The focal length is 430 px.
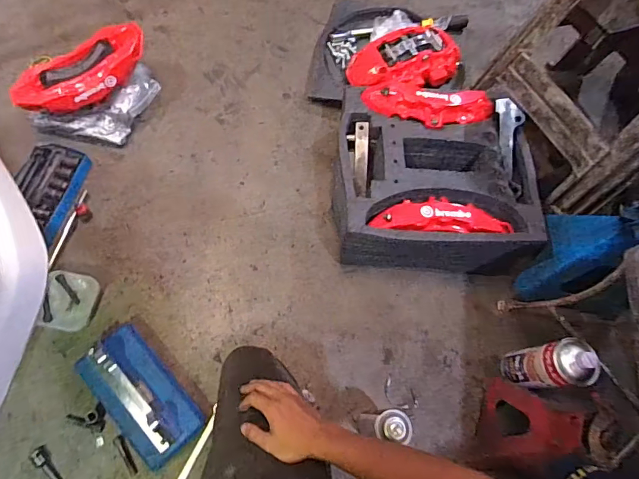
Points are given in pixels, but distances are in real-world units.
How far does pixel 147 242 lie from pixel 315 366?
47.7 centimetres

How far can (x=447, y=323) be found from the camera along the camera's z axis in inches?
39.03

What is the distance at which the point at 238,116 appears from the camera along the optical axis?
112.0cm

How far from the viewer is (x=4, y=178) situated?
0.494m

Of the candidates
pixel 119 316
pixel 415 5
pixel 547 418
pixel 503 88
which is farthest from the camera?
pixel 415 5

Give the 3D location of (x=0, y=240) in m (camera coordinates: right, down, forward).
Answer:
(-0.338, 0.001, 0.438)

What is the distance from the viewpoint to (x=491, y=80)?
3.536 ft

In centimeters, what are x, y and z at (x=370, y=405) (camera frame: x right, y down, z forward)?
(10.7, 34.7, 90.5)

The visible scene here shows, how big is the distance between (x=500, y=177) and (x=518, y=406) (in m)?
0.467

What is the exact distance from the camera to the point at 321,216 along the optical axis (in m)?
1.048

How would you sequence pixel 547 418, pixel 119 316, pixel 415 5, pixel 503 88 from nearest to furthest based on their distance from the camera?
pixel 547 418
pixel 119 316
pixel 503 88
pixel 415 5

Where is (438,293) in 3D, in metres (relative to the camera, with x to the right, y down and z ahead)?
(0.275, 0.126, 1.002)

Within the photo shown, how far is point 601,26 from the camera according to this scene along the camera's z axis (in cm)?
89.7

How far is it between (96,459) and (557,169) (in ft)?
4.084

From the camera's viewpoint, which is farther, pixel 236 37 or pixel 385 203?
pixel 236 37

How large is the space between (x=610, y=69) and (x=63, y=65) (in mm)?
1440

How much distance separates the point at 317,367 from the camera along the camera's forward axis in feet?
3.040

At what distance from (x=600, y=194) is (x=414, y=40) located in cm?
57.3

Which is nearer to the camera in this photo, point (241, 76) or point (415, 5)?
point (241, 76)

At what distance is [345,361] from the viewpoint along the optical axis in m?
0.938

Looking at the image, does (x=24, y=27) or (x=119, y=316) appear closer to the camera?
(x=119, y=316)

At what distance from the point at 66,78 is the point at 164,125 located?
0.236 m

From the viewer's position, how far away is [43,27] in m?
1.159
